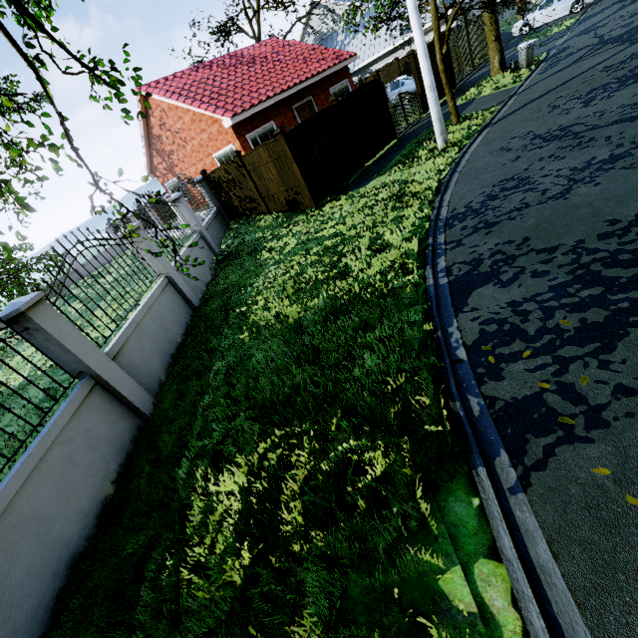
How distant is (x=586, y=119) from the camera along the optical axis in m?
7.18

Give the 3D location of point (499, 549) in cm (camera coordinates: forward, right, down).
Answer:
(223, 127, 161)

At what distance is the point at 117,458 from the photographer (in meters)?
4.80

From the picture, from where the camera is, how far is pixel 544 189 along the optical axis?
18.6 ft

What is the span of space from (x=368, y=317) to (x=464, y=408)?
7.10 ft

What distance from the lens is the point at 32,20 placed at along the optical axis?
3871mm

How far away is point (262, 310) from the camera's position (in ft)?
21.8

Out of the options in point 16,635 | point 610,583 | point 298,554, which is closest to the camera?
point 610,583

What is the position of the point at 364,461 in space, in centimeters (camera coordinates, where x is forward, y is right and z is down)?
(311, 44, 138)

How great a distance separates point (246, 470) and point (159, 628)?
1.43m

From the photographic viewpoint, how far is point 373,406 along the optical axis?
3615 mm

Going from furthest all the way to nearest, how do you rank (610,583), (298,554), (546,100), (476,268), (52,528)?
(546,100), (476,268), (52,528), (298,554), (610,583)

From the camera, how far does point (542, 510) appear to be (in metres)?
2.33

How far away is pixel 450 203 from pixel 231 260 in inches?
273

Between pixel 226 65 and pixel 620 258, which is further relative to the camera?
pixel 226 65

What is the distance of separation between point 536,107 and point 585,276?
8.65 metres

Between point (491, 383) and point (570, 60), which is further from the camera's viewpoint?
point (570, 60)

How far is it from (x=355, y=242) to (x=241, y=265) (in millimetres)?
4136

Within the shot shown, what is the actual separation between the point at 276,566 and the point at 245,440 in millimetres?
1444

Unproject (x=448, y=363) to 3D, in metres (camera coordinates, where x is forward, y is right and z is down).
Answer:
(3.66, 1.48, 0.51)

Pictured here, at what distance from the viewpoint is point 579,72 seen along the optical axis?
10.2 meters

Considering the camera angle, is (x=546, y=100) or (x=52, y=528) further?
(x=546, y=100)

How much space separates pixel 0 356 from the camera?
1494 centimetres
